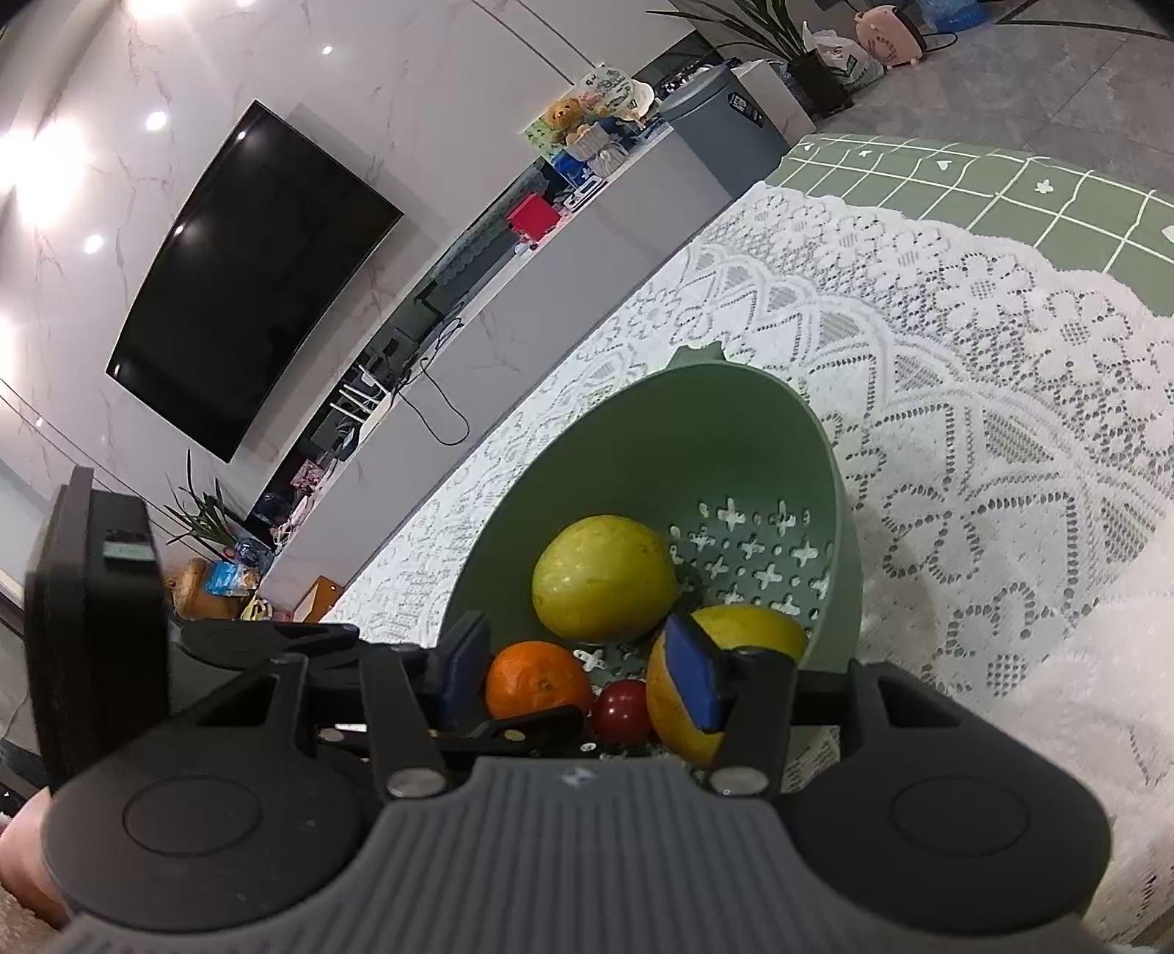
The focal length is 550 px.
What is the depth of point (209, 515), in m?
2.03
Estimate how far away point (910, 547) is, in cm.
19.5
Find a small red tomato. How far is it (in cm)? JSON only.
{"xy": [621, 720], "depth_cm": 20.4}
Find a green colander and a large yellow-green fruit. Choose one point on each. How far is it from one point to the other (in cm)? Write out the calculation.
Green colander: pixel (706, 452), depth: about 26.2 cm
Large yellow-green fruit: pixel (605, 584), depth: about 24.3 cm
Offset in the image plane: about 7.8 cm
Depth offset = 26.2 - 24.3 = 1.9 cm
Straight-line distance = sqrt(offset in the image plane^2 + depth offset^2) = sqrt(7.8^2 + 1.9^2) = 8.0 cm
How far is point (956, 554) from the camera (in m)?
0.18
